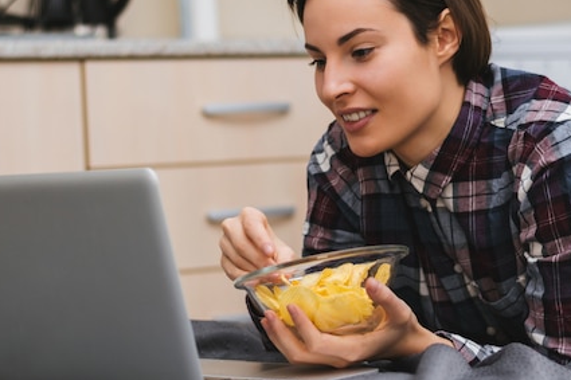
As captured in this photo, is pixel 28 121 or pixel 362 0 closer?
pixel 362 0

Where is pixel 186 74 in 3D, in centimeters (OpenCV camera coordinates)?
(-23, -27, 273)

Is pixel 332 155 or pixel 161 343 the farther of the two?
pixel 332 155

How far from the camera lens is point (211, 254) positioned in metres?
2.74

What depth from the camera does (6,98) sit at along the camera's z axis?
101 inches

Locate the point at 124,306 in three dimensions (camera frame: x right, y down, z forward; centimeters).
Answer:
(-14, 10, 102)

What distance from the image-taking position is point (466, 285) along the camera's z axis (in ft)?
5.01

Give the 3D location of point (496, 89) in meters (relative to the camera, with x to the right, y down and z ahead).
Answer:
(0.28, -0.13, 1.51)

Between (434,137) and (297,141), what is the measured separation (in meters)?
1.37

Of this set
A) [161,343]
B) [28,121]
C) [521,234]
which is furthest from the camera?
[28,121]

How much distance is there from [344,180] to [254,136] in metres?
1.19

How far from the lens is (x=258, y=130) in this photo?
2.81 metres

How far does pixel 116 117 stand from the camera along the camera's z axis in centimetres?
266

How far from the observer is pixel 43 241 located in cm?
105

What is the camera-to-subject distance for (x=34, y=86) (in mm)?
2594

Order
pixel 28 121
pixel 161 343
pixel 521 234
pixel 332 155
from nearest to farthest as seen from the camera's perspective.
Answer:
1. pixel 161 343
2. pixel 521 234
3. pixel 332 155
4. pixel 28 121

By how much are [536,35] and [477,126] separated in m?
1.55

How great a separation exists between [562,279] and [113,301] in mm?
555

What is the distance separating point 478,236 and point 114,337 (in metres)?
0.58

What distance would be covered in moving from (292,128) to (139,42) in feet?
1.43

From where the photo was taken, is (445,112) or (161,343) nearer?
(161,343)

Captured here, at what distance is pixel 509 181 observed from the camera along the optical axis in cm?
145

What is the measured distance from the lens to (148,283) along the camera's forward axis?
100cm
